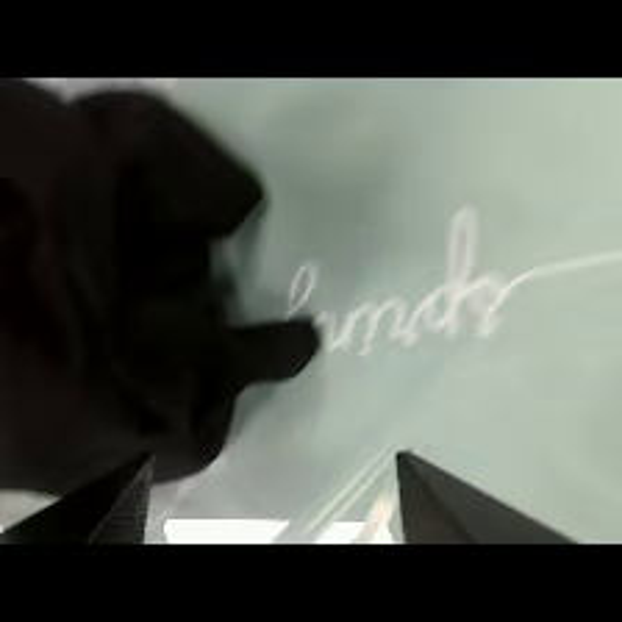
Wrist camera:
Question: How far is the point at (392, 204) beyond the point at (515, 95) as seen from the camera, in centimeters?
Answer: 3.2

Question: How far is the point at (262, 498) from the point at (73, 484), in centimeters?
Answer: 9.4

Question: Please report how much more distance separates the camera from the point at (73, 484) than from the point at (448, 176). Answer in centimeters.
Answer: 5.9

